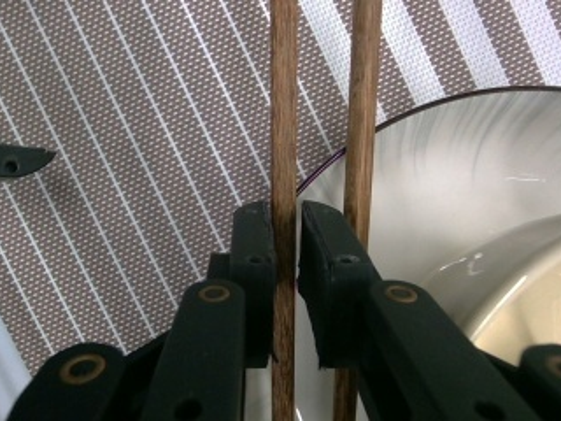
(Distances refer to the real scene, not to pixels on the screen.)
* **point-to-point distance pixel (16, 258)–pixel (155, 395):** 12 cm
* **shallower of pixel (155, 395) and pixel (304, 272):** pixel (155, 395)
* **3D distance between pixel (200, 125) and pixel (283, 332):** 8 cm
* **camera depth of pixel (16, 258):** 14 cm
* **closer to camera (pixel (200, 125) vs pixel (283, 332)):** pixel (283, 332)
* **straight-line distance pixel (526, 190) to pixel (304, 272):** 9 cm
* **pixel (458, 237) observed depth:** 14 cm
